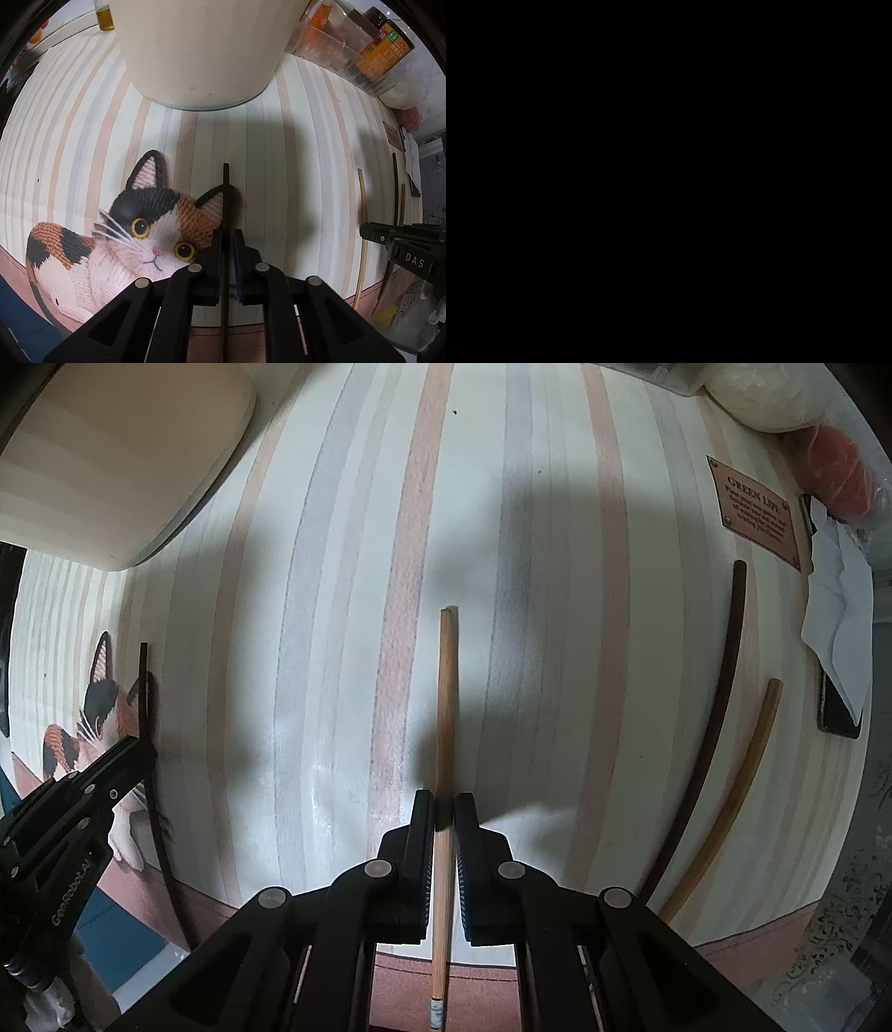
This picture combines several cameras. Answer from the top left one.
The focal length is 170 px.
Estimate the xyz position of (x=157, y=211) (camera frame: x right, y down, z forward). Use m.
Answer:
(-0.054, 0.017, 0.128)

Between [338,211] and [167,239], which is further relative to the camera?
[338,211]

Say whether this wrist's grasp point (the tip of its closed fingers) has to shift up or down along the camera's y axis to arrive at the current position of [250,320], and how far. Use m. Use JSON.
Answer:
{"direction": "down", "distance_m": 0.090}

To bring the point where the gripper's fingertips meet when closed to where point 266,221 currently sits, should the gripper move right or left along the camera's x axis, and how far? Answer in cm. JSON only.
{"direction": "right", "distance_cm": 3.5}

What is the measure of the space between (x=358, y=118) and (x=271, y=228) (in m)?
0.21

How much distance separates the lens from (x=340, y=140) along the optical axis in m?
0.16

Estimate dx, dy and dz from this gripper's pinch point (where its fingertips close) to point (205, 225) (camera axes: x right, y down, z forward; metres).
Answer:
(-0.015, -0.007, 0.002)

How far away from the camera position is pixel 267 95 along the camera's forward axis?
155 mm

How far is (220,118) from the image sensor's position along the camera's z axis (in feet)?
0.47

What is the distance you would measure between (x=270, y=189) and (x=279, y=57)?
120mm

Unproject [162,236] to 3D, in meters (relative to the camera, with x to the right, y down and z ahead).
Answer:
(-0.050, 0.038, 0.126)

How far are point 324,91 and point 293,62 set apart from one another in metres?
0.06

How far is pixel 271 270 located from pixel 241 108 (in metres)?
0.14

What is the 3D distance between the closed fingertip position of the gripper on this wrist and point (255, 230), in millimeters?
26

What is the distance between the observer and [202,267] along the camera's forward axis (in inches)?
2.92

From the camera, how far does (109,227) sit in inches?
4.72

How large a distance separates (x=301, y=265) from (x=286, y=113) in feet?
0.50

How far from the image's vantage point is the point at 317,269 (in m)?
0.14

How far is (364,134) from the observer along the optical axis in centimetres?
17.6

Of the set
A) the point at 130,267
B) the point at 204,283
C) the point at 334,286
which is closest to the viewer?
the point at 204,283

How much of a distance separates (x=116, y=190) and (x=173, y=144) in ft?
0.21

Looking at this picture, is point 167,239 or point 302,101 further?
point 302,101

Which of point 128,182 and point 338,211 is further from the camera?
point 338,211

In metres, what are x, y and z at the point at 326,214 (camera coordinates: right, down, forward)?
(0.103, 0.025, 0.149)

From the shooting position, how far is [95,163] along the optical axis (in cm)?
12.4

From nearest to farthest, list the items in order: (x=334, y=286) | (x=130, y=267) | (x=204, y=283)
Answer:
(x=204, y=283)
(x=130, y=267)
(x=334, y=286)

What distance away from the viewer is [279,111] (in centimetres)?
15.4
